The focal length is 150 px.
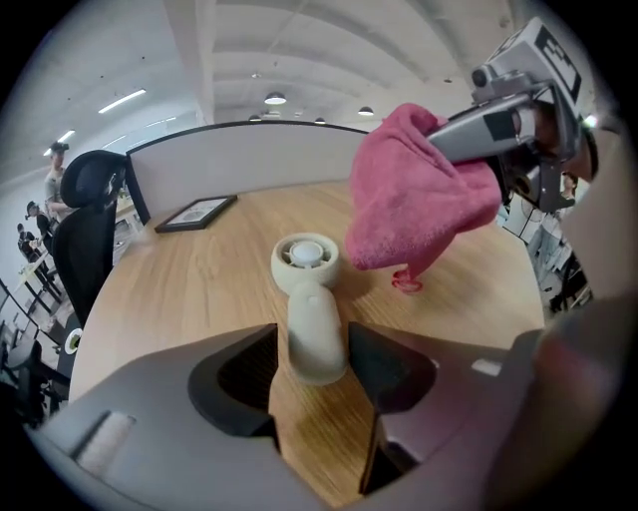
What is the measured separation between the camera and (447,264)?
0.653 ft

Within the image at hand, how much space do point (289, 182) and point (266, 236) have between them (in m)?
0.414

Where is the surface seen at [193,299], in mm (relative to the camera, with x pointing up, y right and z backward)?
(-57, -143, -146)

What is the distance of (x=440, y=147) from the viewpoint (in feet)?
0.216

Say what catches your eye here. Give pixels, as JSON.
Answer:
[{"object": "cloth", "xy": [418, 199]}]

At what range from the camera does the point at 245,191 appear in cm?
51.5

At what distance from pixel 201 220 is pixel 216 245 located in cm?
11.2

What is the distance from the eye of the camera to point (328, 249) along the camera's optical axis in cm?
15.7

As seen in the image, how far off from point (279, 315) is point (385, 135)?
17.4 cm

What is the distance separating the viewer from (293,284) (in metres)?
0.131

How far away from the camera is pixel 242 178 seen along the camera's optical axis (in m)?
0.487

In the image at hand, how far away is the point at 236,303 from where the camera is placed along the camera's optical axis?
0.149 meters

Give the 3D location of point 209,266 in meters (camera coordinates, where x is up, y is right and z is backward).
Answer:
(-0.021, -0.150, -0.191)

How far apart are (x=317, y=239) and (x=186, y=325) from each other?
0.172m

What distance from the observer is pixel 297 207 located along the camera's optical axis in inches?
14.74

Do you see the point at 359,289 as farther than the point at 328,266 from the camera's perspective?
Yes

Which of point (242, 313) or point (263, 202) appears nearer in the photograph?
point (242, 313)

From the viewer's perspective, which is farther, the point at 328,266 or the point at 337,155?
the point at 337,155
